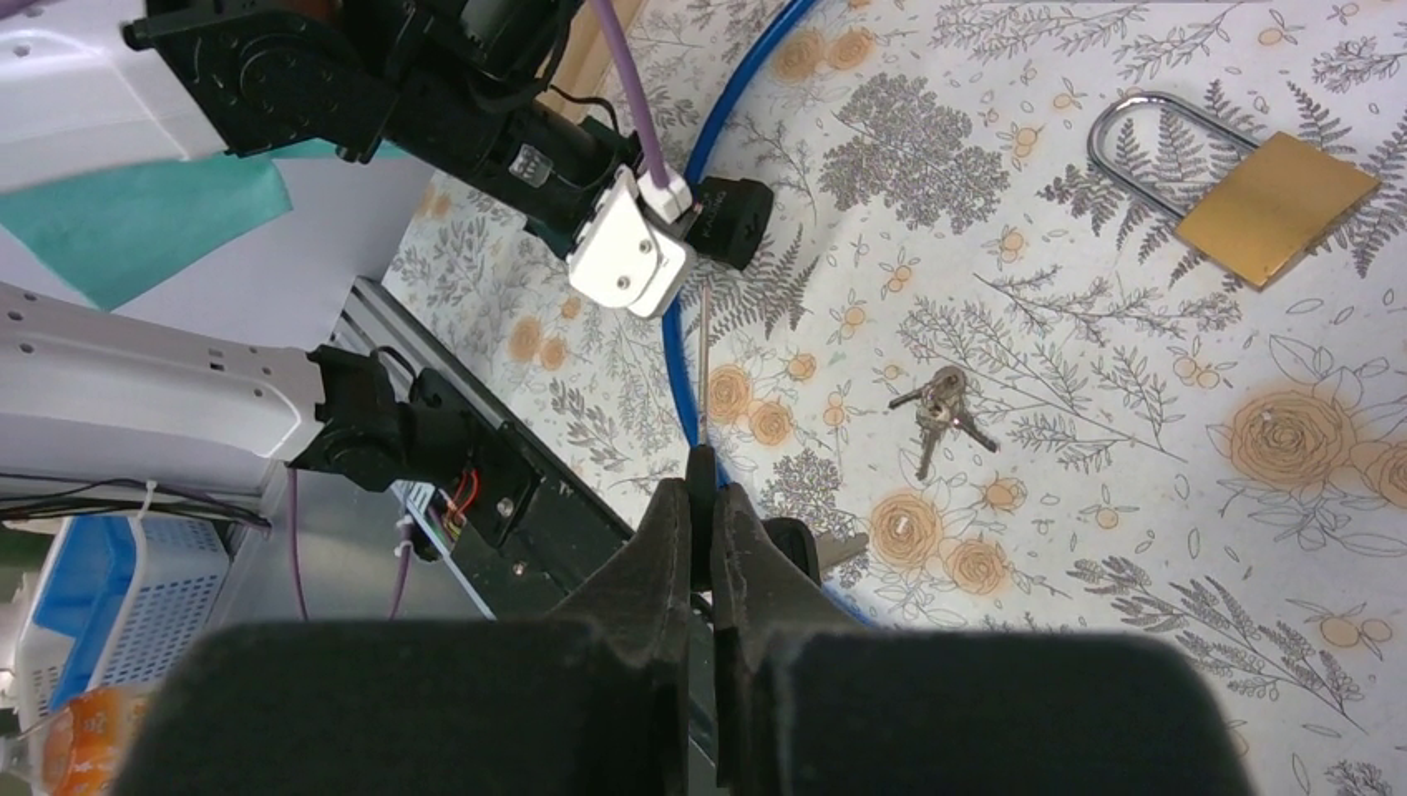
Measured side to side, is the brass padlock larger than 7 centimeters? No
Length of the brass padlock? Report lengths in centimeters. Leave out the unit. 12
